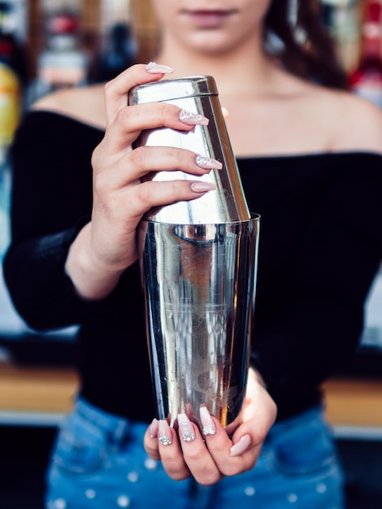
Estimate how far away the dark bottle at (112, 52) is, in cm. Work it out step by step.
Edge pixels: (126, 23), (96, 83)
Actual size ≈ 15.0 cm
Size in the image = √((126 − 96)² + (83 − 23)²) = 67 px
Focal length ≈ 680 px
Depth = focal length × actual size / size in the image = 680 × 15.0 / 67 = 152.2 cm
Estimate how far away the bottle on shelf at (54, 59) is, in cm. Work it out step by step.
Edge pixels: (47, 0), (30, 104)
Actual size ≈ 23.1 cm
Size in the image = √((47 − 30)² + (104 − 0)²) = 105 px
Depth = focal length × actual size / size in the image = 680 × 23.1 / 105 = 149.6 cm
